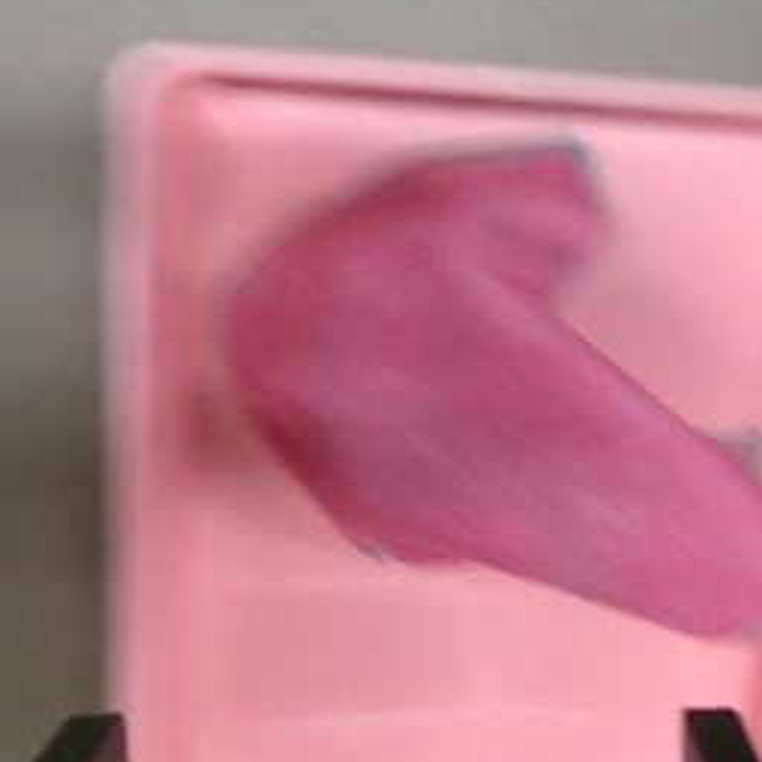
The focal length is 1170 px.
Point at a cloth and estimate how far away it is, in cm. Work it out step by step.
Location: (508, 427)
Endpoints: (355, 190), (609, 608)
Size in pixels = sqrt((609 - 355)^2 + (608 - 190)^2) = 489 px
Actual size ≈ 16.4 cm
Depth = focal length * actual size / size in pixels = 1170 * 16.4 / 489 = 39.2 cm
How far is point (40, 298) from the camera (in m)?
0.40
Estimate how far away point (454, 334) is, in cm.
37.4
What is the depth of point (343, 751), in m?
0.45
